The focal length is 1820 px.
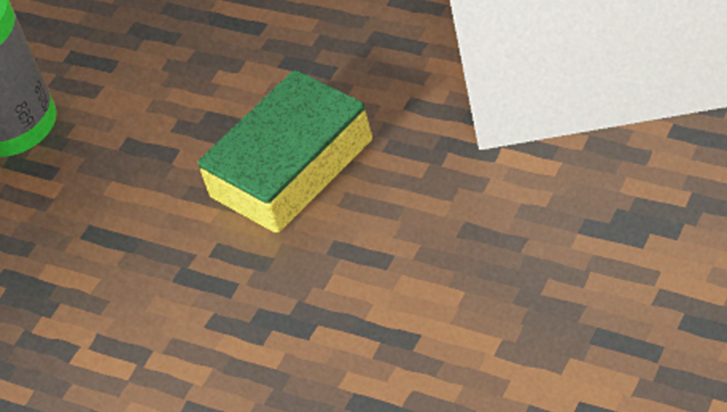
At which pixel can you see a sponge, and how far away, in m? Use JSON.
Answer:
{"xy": [285, 150], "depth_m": 1.182}

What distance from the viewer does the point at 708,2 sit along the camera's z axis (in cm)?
111.7

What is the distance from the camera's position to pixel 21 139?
1270 mm

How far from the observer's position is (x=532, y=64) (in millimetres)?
1146

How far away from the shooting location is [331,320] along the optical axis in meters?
1.128

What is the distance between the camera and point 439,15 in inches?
50.90

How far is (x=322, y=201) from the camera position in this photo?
1.196 m

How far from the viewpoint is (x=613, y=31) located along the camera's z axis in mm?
1130

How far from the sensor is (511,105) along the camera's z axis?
117.2 centimetres

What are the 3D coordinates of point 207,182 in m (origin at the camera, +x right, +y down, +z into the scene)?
(-0.103, -0.016, 1.200)
